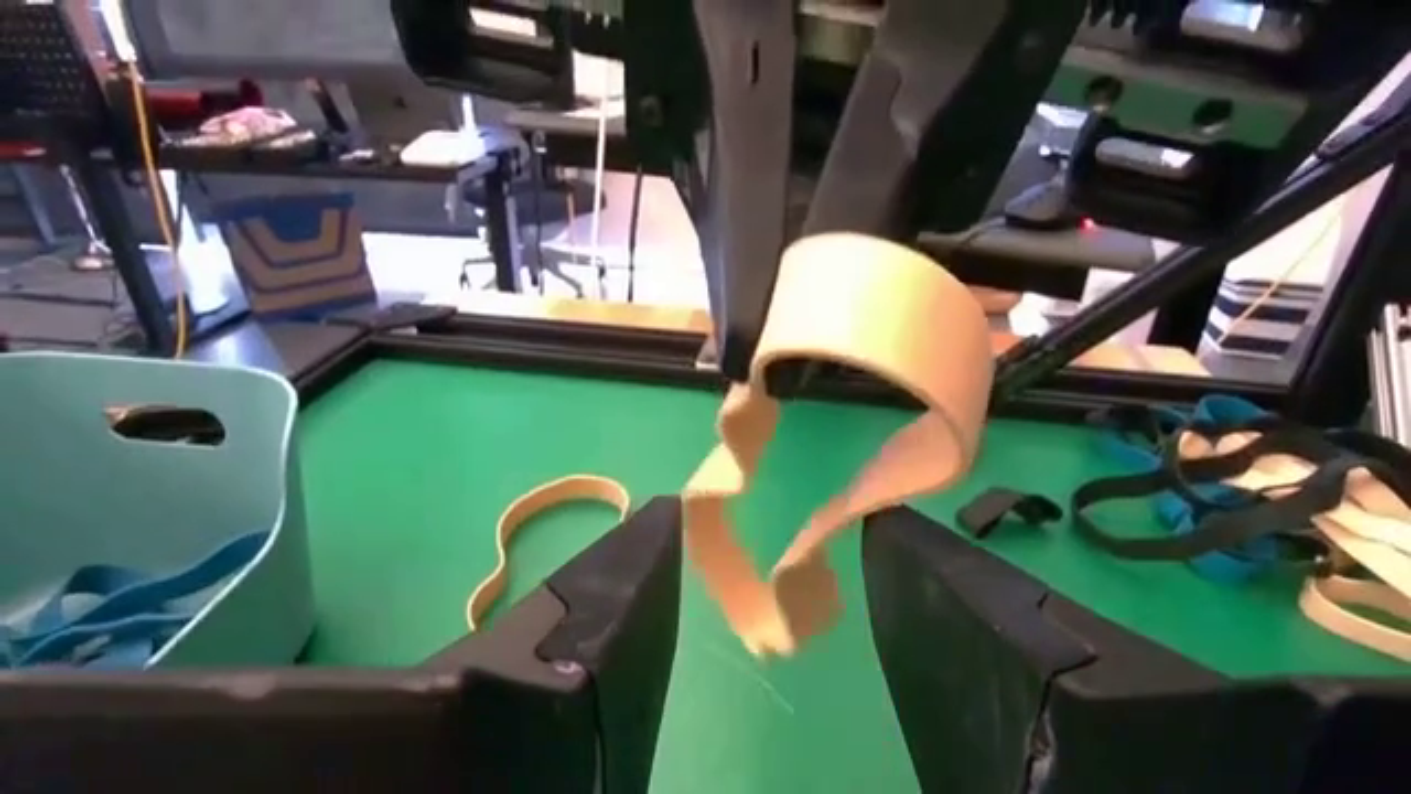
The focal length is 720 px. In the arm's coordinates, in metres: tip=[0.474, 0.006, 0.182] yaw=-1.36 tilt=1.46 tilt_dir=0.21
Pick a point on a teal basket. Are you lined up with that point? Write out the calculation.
Teal basket: pixel (115, 499)
Spot straight below the gripper: (777, 529)
Offset right in the image ≈ -0.293 m
Offset up in the image ≈ 0.189 m
Image right, in the arm's axes = (cos(yaw), sin(yaw)) = (cos(-1.36), sin(-1.36)) = (0.209, -0.978)
Image up, in the arm's axes = (-sin(yaw), cos(yaw)) = (0.978, 0.209)
Move = offset right × image right + offset up × image up = -0.293 × (0.209, -0.978) + 0.189 × (0.978, 0.209) = (0.124, 0.326) m
New position = tip + move = (0.474, 0.006) + (0.124, 0.326) = (0.598, 0.332) m
Length of the move = √(0.124² + 0.326²) = 0.349 m
Lined up (within 0.02 m)? 0.349 ≥ 0.02, so no
